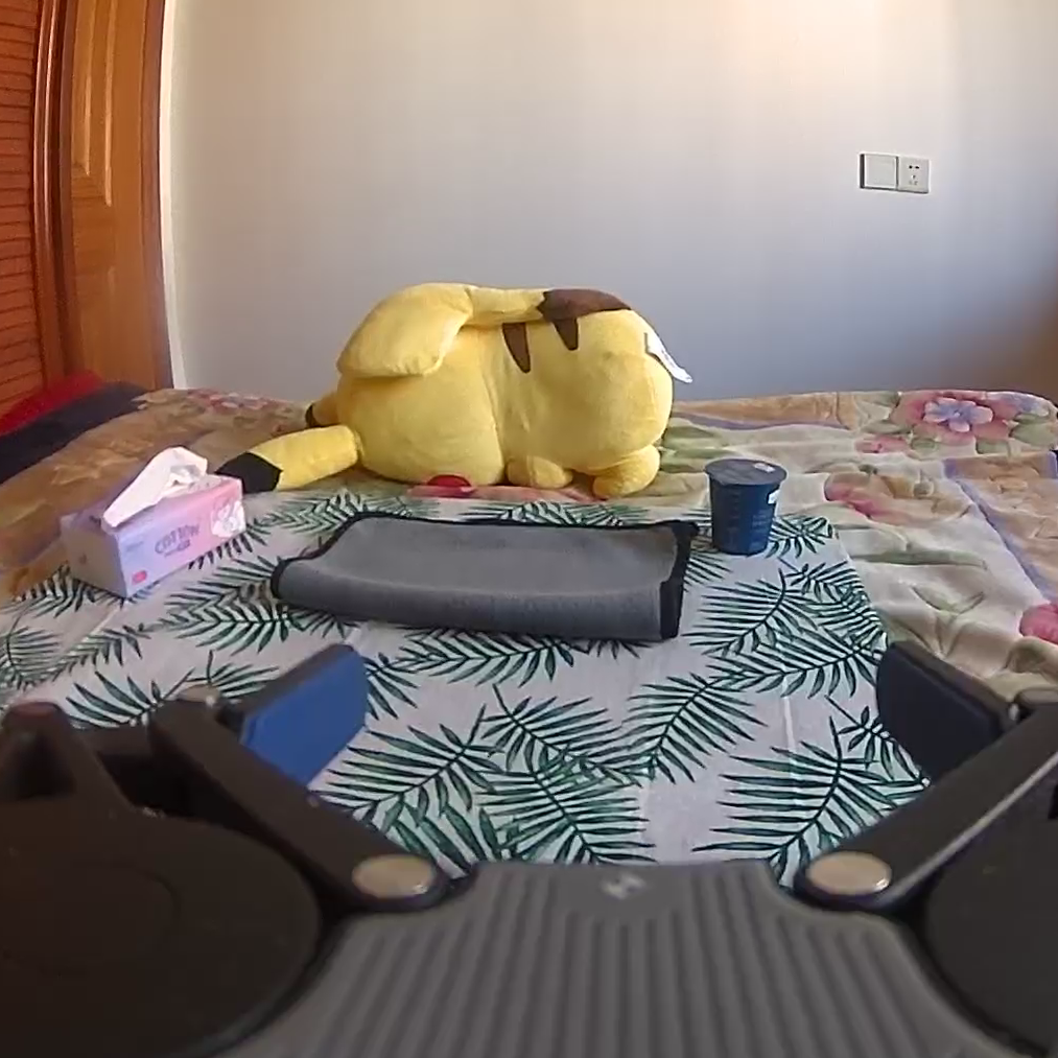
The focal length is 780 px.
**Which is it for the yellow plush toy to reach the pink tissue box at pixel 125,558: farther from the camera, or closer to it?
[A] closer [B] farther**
[A]

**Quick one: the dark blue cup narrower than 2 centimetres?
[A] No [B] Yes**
[A]

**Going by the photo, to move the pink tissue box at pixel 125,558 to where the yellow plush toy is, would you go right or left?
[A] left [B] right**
[B]

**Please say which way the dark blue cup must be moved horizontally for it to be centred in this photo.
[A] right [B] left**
[B]

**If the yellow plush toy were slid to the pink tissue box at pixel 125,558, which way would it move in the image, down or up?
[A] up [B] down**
[B]

